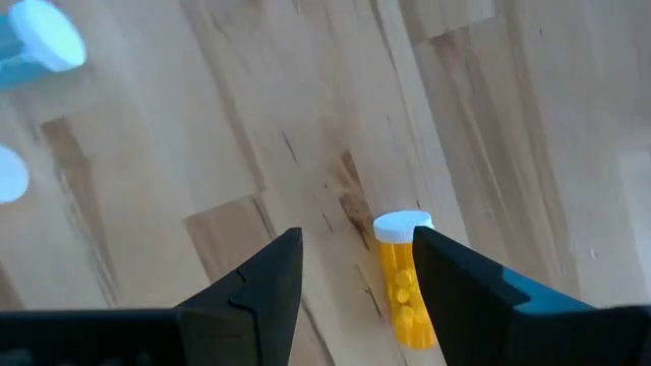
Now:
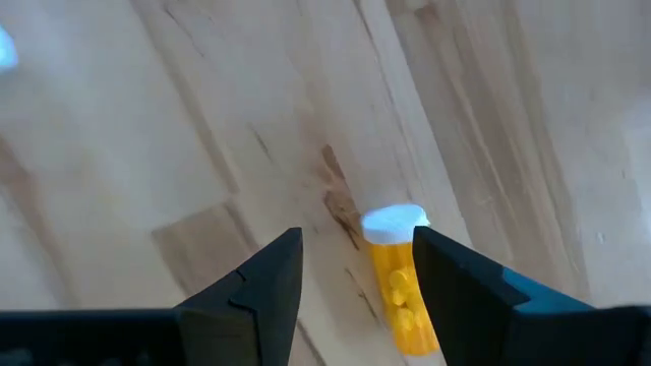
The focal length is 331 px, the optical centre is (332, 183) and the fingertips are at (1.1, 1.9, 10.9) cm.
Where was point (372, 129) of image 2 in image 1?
[388, 140]
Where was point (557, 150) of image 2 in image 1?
[555, 171]
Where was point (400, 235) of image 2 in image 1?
[407, 237]
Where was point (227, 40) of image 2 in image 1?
[267, 53]
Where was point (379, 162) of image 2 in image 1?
[393, 170]
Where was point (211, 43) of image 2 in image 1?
[253, 55]
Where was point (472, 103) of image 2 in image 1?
[478, 124]
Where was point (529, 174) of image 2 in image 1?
[528, 190]
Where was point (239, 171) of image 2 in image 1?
[267, 169]
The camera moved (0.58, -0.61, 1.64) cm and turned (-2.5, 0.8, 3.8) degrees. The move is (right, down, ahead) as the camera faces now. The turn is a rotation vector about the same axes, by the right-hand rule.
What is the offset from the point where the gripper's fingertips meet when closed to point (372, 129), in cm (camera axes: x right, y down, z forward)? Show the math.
Match in image 1: (388, 140)
Lens distortion: small
With the camera's turn undone = (388, 140) rotated by (2.5, -0.8, -3.8) degrees = (380, 122)
Disparity in x = 380 - 372 = 8 px, too small to triangulate
Estimated depth ≈ 14.4 cm
Right of the camera = (x - centre x) × depth / focal length = (372 - 332) × 14.4 / 331 = 1.7 cm
Down from the camera = (y - centre y) × depth / focal length = (129 - 183) × 14.4 / 331 = -2.3 cm
From the fingertips = (right, down, depth) - fingertips = (1.7, -2.3, 14.4) - (1.1, 1.9, 10.9) = (0.6, -4.2, 3.5) cm
Between the fingers? no
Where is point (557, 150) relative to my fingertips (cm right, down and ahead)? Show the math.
Match in image 1: (555, 171)
Lens distortion: small
With the camera's turn undone = (555, 171) rotated by (2.5, -0.8, -3.8) degrees = (547, 142)
Disparity in x = 547 - 557 = -10 px
Pixels from centre = 547 - 332 = 215 px
Depth = (focal length × move right - pixels from centre × move ahead) / disparity = (331 × 0.58 - 215 × 1.64) / (-10) = (191.98 - 352.6) / (-10) = -160.62 / (-10) = 16.1 cm
Right of the camera ≈ 11.1 cm
Down from the camera ≈ -1.6 cm
From the fingertips = (right, down, depth) - fingertips = (11.1, -1.6, 16.1) - (1.1, 1.9, 10.9) = (10.0, -3.5, 5.2) cm
Between the fingers? no
